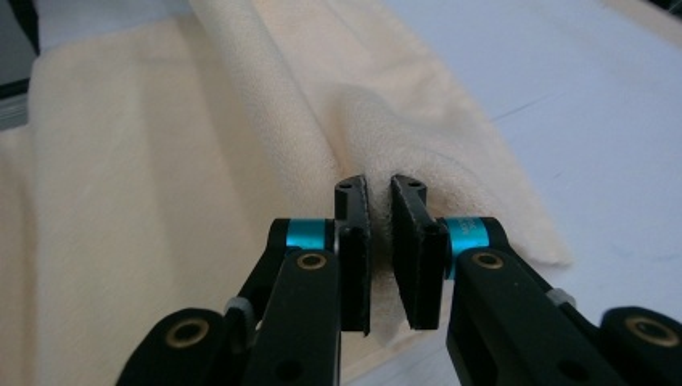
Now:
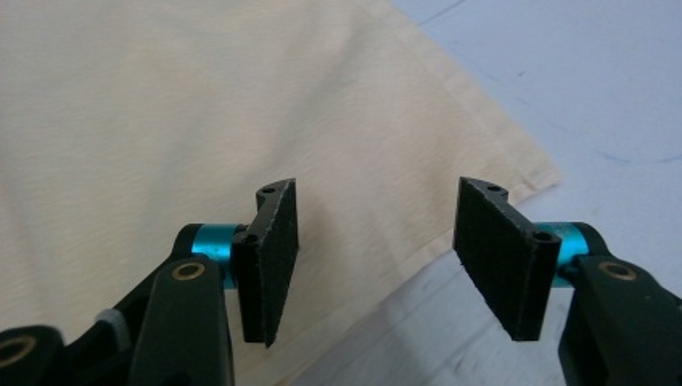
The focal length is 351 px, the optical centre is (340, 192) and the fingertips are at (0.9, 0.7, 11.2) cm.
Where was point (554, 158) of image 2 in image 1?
[573, 243]
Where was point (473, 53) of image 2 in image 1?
[525, 151]
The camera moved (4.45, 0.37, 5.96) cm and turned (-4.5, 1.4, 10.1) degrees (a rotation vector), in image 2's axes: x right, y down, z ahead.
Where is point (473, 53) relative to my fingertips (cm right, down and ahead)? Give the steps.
Same point in image 1: (525, 151)
Lens distortion: small
Corrected for the turn = (525, 151) rotated by (4.5, -1.4, -10.1) degrees = (505, 92)
Shift in y = 92 − 53 = 39 px
Pixels from centre = 92 − 192 = -100 px
Depth = (focal length × move down − pixels from centre × move ahead) / shift = (351 × 0.37 − (-100) × 5.96) / 39 = (129.87 − (-596)) / 39 = 725.87 / 39 = 18.6 cm
Right of the camera = (x − centre x) × depth / focal length = (473 − 340) × 18.6 / 351 = 7.0 cm
Down from the camera = (y − centre y) × depth / focal length = (53 − 192) × 18.6 / 351 = -7.4 cm
From the fingertips = (right, down, depth) − fingertips = (7.0, -7.4, 18.6) − (0.9, 0.7, 11.2) = (6.1, -8.1, 7.4) cm
Is that point where the fingertips would close? no
